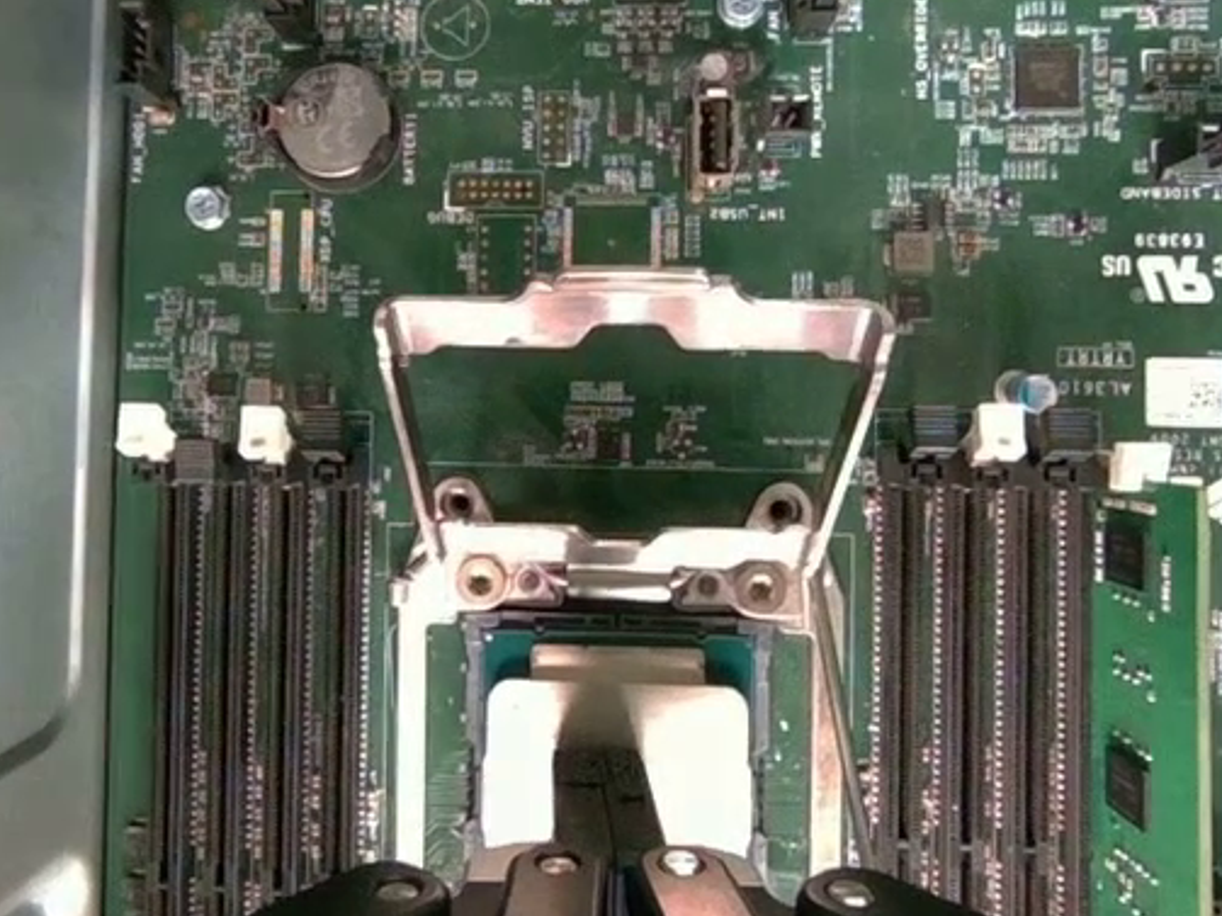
> Is the chip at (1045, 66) narrow enough to grasp if the fingers open to 2.7 centimeters?
[A] No
[B] Yes
[B]
> If the robot picked up the green motherboard at (1077, 652) and carried it over to the chip, would it move up or down in the image?
[A] up
[B] down
[A]
> Give the horizontal direction the green motherboard at (1077, 652) has to move in to be centred in the image.
[A] left
[B] right
[A]
> Tell me which way the chip should move sideways to be centred in the frame.
[A] right
[B] left
[B]
